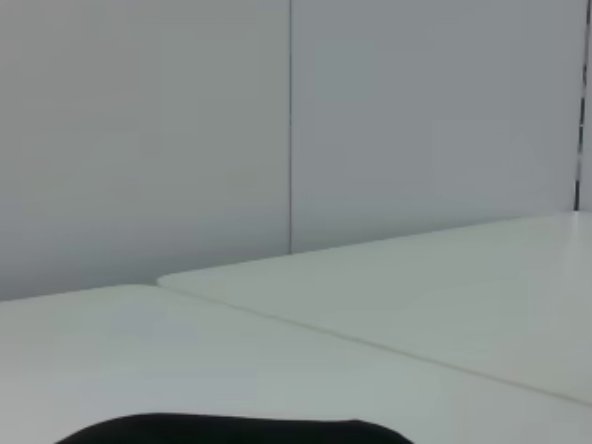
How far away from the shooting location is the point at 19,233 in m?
0.86

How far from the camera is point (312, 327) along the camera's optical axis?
0.74m

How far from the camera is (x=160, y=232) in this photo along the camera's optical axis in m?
0.94

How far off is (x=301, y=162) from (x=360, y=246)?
9.9cm

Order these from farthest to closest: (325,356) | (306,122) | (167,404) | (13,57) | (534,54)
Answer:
(534,54) > (306,122) > (13,57) > (325,356) > (167,404)

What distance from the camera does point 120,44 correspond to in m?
0.89

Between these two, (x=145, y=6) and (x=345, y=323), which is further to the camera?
(x=145, y=6)

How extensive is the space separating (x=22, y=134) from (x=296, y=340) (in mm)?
288

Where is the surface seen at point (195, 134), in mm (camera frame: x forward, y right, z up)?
(951, -86, 75)

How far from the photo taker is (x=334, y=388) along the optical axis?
0.61 metres

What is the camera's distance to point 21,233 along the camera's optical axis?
2.822 ft

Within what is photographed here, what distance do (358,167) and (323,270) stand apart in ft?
0.57

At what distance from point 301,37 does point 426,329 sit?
1.187 ft

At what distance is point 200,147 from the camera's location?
95.6 cm

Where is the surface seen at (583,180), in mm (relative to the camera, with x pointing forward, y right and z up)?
(1262, 323, 46)

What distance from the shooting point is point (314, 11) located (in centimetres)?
100.8

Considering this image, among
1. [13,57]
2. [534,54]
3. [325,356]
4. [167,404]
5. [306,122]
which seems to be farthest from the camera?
[534,54]

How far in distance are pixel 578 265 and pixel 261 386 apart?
0.45 m

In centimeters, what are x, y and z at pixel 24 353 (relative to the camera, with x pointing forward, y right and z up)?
(67.9, -16.7, -8.1)

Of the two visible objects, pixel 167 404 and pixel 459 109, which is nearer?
pixel 167 404

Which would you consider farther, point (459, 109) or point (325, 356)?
point (459, 109)

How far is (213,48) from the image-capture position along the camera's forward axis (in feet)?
3.10

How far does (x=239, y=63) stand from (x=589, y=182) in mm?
485
